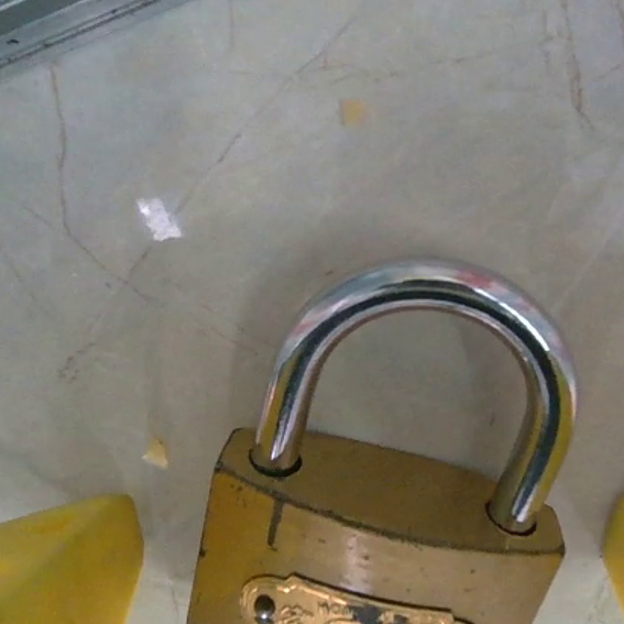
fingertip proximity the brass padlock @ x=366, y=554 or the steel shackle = brass padlock
